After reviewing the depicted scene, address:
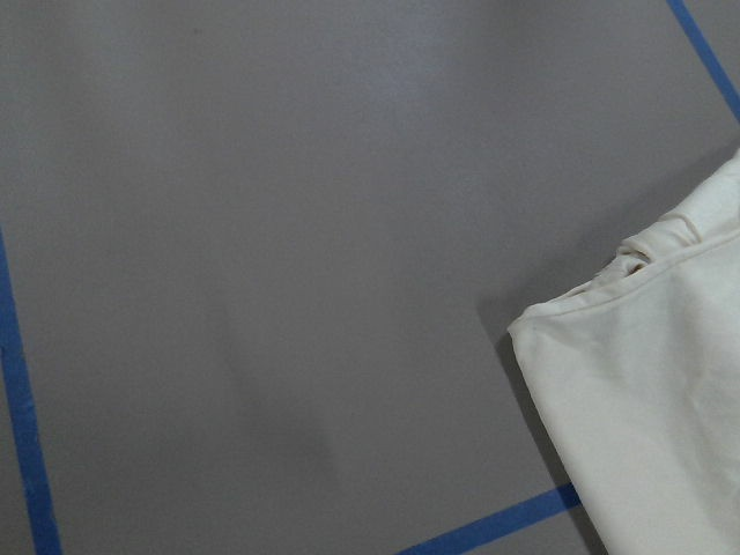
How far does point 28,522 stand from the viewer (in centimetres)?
22.1

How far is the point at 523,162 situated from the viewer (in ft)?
0.935

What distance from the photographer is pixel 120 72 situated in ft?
0.923

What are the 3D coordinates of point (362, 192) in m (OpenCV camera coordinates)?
(-0.004, -0.045, 0.273)

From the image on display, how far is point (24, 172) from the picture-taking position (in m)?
0.262

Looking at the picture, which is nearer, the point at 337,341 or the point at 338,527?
the point at 338,527

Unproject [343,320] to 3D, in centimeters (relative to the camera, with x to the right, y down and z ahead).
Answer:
(-1.3, 1.9, 25.4)

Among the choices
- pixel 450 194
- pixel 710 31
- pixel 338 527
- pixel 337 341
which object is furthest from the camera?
pixel 710 31

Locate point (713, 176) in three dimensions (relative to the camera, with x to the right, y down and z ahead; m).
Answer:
(0.187, -0.057, 0.291)

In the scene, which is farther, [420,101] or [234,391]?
[420,101]

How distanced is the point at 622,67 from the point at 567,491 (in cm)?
23.3

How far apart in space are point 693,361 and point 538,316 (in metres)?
0.079

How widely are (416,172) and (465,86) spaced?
61 mm

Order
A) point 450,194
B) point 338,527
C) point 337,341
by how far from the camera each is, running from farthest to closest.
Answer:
point 450,194
point 337,341
point 338,527

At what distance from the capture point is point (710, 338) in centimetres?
26.5

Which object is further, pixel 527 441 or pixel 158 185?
pixel 158 185

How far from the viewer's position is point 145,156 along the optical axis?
26.9cm

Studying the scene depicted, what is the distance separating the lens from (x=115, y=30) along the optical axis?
28.8 centimetres

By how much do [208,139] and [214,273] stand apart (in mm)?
72

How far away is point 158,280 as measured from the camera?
0.830ft

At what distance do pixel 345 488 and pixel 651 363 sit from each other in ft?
0.515

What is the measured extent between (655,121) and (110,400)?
313 mm

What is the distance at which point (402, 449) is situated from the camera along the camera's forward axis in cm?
24.0
